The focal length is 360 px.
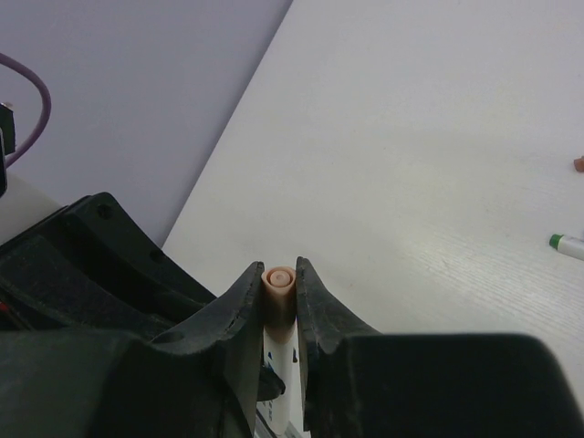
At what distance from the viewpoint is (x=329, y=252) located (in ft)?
1.391

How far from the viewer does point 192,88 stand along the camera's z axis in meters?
0.684

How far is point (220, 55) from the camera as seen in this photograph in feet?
2.279

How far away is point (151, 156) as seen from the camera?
0.680 m

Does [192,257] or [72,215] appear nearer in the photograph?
[72,215]

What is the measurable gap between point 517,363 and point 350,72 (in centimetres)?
53.6

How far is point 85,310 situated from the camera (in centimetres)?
14.1

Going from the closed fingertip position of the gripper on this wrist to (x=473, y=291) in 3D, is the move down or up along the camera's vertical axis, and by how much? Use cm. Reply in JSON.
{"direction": "down", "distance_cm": 4.0}

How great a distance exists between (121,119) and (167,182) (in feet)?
0.471

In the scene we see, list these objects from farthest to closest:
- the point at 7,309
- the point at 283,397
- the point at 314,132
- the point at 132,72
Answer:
the point at 132,72, the point at 314,132, the point at 283,397, the point at 7,309

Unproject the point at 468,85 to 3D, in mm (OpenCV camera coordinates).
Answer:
(184, -143, 376)

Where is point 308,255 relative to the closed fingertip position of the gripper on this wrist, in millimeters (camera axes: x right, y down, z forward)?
(24, 23, 295)

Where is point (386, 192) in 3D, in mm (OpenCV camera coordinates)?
(103, -32, 399)

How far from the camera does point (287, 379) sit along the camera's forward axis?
168 mm

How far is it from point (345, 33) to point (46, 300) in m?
0.559

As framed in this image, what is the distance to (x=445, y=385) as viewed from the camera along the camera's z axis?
3.2 cm

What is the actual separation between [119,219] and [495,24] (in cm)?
42.1

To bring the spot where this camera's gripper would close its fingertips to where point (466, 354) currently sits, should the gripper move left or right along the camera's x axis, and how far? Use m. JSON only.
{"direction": "right", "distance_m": 0.022}

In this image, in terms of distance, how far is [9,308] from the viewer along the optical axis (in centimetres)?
13.3

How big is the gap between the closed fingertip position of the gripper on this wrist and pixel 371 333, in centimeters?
7.7

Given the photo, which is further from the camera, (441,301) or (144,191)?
(144,191)

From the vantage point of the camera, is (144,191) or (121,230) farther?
(144,191)

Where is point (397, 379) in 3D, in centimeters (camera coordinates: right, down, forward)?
(0.9, 1.4, 3.2)

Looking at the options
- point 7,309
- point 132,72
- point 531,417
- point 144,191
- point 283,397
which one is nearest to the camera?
point 531,417

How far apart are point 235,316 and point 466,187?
0.312 metres

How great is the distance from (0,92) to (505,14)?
67.3 centimetres

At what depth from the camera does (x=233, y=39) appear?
2.294 ft
